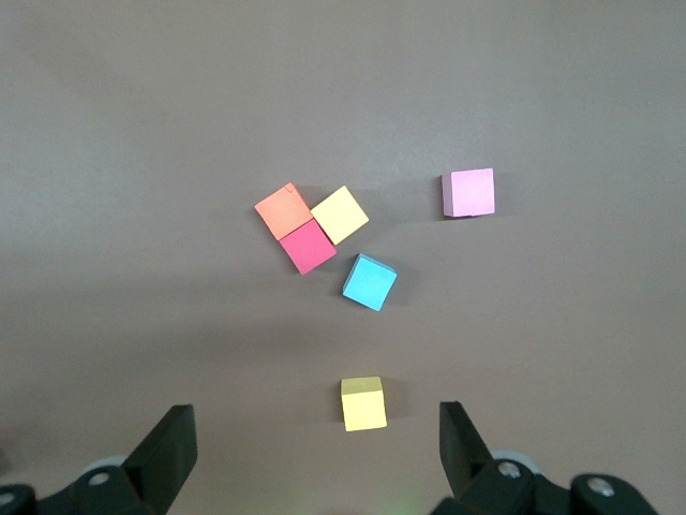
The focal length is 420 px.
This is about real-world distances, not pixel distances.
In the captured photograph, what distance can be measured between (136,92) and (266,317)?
0.398 meters

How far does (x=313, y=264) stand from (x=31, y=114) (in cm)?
49.4

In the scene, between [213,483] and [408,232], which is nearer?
[408,232]

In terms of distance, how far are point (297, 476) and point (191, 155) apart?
55.8 centimetres

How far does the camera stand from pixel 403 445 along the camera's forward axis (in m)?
0.696

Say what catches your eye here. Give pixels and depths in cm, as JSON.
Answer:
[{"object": "lone yellow block", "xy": [363, 403], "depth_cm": 63.0}]

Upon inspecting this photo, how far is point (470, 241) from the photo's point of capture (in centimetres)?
65.3

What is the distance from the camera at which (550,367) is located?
0.676 m

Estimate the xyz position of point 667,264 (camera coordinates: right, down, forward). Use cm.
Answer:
(51.2, 0.8, 65.3)

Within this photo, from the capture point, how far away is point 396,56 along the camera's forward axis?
61.8cm

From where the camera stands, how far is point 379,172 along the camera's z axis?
64.1 cm

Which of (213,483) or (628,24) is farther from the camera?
(213,483)

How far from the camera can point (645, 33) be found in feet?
2.005

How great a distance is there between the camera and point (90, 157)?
639 millimetres

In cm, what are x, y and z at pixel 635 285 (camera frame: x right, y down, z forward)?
(46.4, 4.3, 65.8)

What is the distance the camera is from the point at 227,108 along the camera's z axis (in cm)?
62.8

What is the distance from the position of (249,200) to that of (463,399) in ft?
1.560
